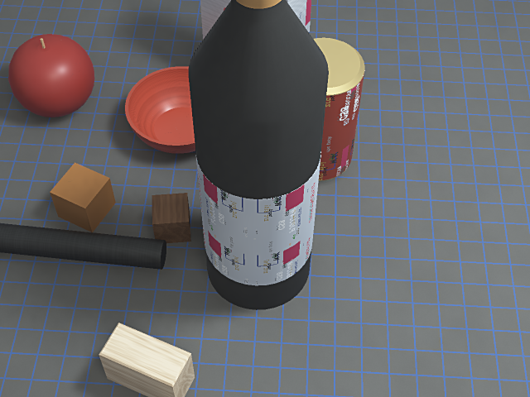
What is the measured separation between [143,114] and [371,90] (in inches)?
8.95

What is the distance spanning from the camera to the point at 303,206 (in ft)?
1.916

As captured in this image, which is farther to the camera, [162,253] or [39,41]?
[39,41]

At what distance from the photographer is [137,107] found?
0.783 metres

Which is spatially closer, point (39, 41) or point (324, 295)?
point (324, 295)

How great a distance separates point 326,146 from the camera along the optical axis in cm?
71.4

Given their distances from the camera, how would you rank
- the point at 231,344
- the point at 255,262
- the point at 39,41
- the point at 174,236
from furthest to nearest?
the point at 39,41 > the point at 174,236 > the point at 231,344 > the point at 255,262

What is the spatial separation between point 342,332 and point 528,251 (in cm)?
18.3

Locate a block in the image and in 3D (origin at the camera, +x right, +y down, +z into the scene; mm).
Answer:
(146, 364), at (-86, 121, 601)

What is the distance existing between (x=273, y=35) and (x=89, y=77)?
347 mm

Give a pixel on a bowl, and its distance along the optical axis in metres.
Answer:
[162,110], 0.801 metres

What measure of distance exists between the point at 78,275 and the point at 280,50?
31.6 centimetres

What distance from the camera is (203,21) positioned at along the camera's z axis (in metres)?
0.757

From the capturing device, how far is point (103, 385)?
25.17 inches

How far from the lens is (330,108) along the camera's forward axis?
2.214 ft

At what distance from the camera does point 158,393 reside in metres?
0.616

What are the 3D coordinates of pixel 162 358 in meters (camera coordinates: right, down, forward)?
(-0.075, 0.117, 0.604)

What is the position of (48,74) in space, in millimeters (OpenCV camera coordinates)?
(-196, -113, 746)

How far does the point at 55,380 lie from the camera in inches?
25.26
